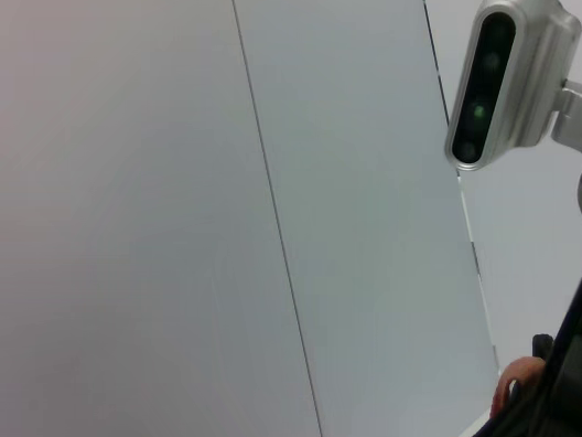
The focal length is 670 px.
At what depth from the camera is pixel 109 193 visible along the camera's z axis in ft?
1.467

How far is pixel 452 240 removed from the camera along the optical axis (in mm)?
849

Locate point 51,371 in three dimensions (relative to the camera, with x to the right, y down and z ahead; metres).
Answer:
(-0.142, 0.091, 0.398)

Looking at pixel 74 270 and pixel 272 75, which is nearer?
pixel 74 270

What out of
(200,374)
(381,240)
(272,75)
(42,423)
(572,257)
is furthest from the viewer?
(572,257)

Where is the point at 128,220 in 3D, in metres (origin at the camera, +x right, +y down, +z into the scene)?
(-0.111, 0.001, 0.456)

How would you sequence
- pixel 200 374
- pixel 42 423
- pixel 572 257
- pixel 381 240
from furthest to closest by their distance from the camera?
pixel 572 257, pixel 381 240, pixel 200 374, pixel 42 423

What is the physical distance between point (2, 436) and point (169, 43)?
296 millimetres

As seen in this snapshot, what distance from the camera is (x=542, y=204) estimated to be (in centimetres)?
84.4

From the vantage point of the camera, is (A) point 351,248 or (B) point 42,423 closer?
(B) point 42,423

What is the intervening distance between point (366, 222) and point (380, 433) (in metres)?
0.210

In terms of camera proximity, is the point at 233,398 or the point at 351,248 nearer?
the point at 233,398

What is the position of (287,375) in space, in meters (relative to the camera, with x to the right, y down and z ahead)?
(-0.003, 0.132, 0.564)

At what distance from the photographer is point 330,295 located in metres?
0.629

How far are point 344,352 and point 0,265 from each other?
1.136 feet

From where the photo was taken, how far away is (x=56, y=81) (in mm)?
427

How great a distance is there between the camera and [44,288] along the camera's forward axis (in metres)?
0.401

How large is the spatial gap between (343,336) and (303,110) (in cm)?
21.6

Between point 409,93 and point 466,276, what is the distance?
0.246 metres

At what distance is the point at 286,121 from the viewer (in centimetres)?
61.0

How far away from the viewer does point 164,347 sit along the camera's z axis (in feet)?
1.529

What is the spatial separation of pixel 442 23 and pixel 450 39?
2.2cm

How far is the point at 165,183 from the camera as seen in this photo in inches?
19.18
